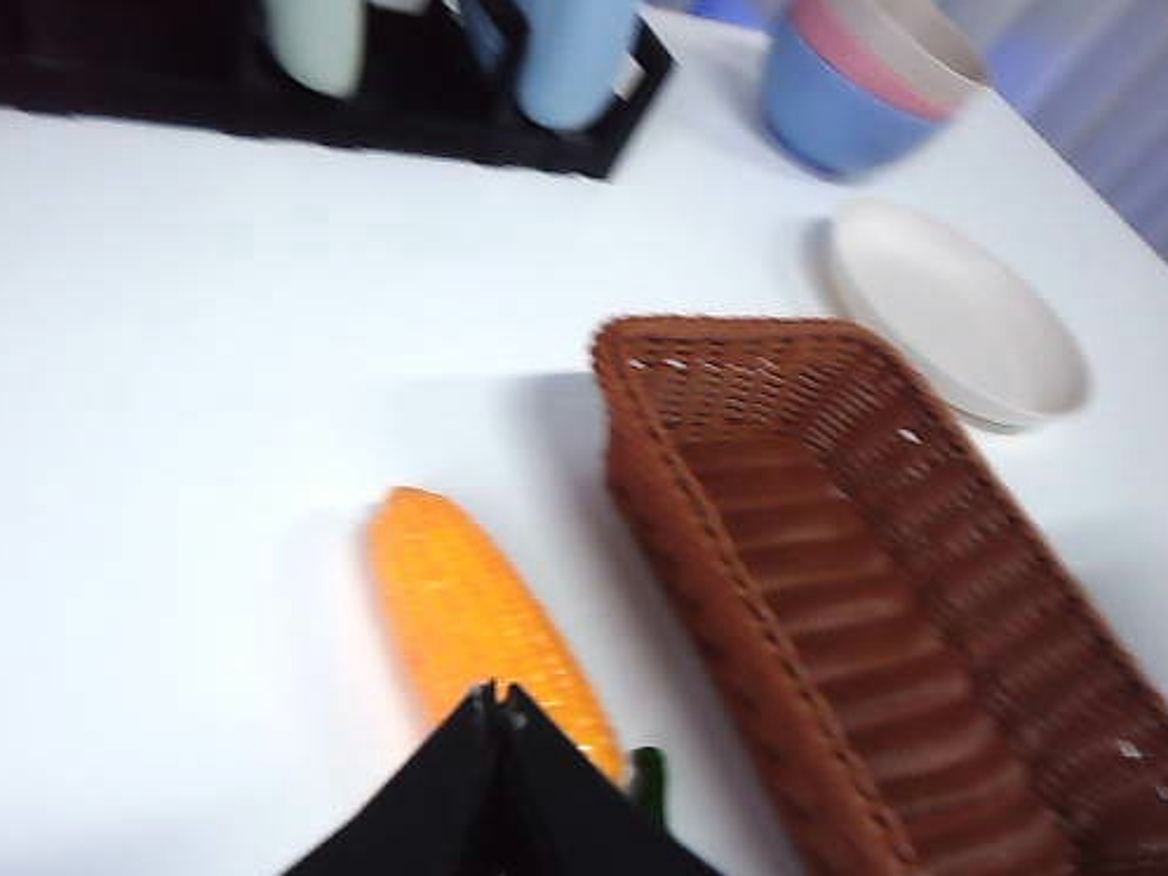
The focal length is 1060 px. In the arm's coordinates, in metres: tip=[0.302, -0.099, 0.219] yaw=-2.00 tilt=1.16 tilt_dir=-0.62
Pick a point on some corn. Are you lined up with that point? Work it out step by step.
Corn: pixel (485, 628)
Where the gripper would land, going straight down: below the image
Offset right in the image ≈ 0.056 m
Offset up in the image ≈ 0.132 m
Image right, in the arm's axes = (cos(yaw), sin(yaw)) = (cos(-2.00), sin(-2.00)) = (-0.416, -0.909)
Image up, in the arm's axes = (-sin(yaw), cos(yaw)) = (0.909, -0.416)
Move = offset right · image right + offset up · image up = 0.056 · (-0.416, -0.909) + 0.132 · (0.909, -0.416) = (0.097, -0.106) m
New position = tip + move = (0.302, -0.099) + (0.097, -0.106) = (0.399, -0.205) m
Distance to move = √(0.097² + (-0.106)²) = 0.144 m
Lined up (within 0.02 m)? 0.144 ≥ 0.02, so no
